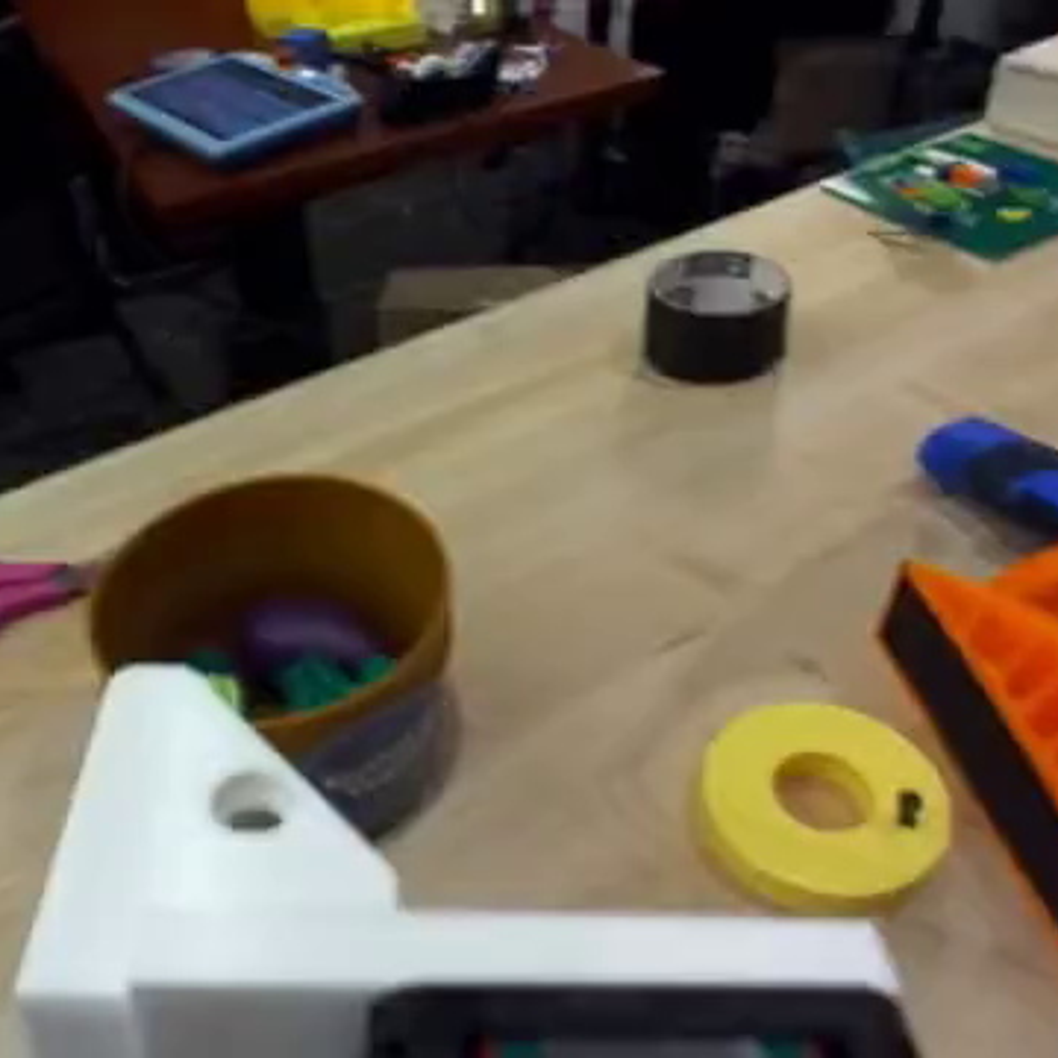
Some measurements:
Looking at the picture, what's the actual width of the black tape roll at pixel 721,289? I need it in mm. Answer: 78 millimeters
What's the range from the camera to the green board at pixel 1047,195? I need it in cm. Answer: 77.5 centimeters
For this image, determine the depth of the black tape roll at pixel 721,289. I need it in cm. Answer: 64.2 centimeters
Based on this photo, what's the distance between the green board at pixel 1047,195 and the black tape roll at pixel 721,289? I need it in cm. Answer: 32.3 centimeters
